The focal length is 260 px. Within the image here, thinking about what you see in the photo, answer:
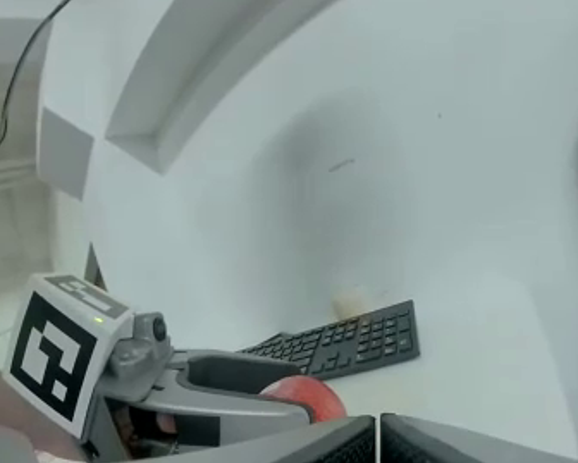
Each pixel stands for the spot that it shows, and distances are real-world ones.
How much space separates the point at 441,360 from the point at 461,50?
1.434 feet

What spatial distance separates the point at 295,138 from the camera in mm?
521

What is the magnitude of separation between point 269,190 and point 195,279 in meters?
0.445

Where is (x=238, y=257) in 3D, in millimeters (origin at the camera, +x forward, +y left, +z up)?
(690, 130, -63)

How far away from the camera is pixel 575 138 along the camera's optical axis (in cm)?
21.3

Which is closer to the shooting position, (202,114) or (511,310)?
(511,310)

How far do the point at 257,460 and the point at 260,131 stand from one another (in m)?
0.592

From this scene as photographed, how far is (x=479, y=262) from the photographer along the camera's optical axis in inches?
12.49

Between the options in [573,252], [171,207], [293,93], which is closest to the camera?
[573,252]

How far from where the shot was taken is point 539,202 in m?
0.254

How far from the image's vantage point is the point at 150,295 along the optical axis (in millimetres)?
764

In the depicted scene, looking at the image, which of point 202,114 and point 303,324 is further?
point 202,114

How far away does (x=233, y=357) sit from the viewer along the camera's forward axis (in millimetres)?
216

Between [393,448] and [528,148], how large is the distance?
400 millimetres

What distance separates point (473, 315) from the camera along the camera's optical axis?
0.888 feet

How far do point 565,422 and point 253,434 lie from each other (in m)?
0.202

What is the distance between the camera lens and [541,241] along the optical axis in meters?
0.254

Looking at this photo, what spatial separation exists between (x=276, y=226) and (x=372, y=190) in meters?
0.235

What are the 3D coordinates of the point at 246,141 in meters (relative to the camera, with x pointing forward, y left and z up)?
(0.611, 0.098, 0.200)

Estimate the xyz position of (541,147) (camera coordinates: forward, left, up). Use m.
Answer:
(0.247, -0.324, 0.138)

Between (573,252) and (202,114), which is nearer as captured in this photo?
(573,252)

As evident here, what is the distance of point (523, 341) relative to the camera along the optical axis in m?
0.173

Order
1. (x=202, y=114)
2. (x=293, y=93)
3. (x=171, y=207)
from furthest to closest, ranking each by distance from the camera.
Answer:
1. (x=171, y=207)
2. (x=202, y=114)
3. (x=293, y=93)
